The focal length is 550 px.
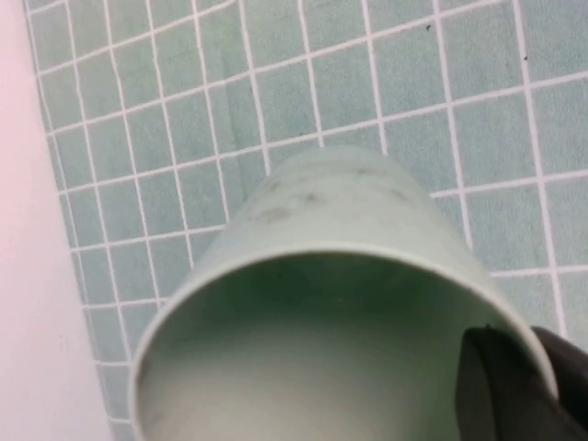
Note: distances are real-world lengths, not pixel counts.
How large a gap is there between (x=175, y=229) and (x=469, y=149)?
218mm

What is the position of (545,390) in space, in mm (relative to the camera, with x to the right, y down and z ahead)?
(39, 25, 85)

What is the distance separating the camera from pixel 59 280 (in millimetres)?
460

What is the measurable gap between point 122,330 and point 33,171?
0.147m

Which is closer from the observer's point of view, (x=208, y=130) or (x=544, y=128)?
(x=544, y=128)

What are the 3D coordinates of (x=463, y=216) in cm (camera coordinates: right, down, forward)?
(9.7, -0.6, 31.2)

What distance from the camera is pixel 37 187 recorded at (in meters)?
0.454

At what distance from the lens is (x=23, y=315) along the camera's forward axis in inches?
16.86

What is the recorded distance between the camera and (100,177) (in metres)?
0.444

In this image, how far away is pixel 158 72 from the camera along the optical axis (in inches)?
15.96

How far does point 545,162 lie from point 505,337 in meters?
0.214

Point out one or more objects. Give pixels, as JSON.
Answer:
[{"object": "cup", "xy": [340, 231]}]

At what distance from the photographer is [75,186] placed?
45.8 centimetres

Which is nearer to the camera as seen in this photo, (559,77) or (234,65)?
(559,77)

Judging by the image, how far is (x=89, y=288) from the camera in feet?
1.527

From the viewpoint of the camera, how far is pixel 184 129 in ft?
1.311

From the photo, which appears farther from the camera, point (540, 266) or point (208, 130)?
point (208, 130)

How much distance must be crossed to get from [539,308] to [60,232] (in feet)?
1.210
